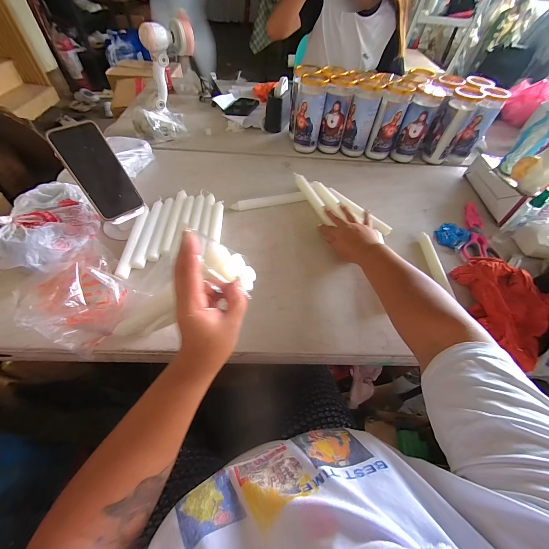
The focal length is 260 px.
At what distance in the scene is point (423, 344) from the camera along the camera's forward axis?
32.4 centimetres

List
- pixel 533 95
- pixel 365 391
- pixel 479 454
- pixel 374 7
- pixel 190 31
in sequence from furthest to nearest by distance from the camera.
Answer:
pixel 374 7, pixel 533 95, pixel 365 391, pixel 190 31, pixel 479 454

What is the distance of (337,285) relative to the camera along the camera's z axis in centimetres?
49.4

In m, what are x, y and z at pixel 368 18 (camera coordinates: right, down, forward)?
(0.417, -1.135, 1.146)

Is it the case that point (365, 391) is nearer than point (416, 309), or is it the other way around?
point (416, 309)

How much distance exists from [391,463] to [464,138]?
0.928m

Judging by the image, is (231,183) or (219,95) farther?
(219,95)

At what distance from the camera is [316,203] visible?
1.955 ft

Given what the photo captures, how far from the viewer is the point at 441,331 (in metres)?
0.308

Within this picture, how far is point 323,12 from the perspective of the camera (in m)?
1.116

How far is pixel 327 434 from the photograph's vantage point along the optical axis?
0.288 meters

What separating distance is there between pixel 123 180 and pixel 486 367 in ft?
1.989

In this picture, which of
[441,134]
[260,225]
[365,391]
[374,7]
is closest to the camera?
[260,225]

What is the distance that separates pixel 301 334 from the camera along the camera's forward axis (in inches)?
17.55

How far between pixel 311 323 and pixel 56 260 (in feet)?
1.567

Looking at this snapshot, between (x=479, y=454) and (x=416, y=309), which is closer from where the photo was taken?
(x=479, y=454)

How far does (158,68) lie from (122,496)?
3.003 feet

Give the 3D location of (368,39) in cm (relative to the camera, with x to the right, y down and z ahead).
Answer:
(43.7, -108.8, 119.5)

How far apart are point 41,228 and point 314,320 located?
509 mm

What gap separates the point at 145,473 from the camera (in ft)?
0.815

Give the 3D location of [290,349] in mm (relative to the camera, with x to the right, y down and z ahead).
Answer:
(26, 124, 428)

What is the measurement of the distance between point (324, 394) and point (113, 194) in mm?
584

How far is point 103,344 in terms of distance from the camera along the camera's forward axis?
1.320 ft
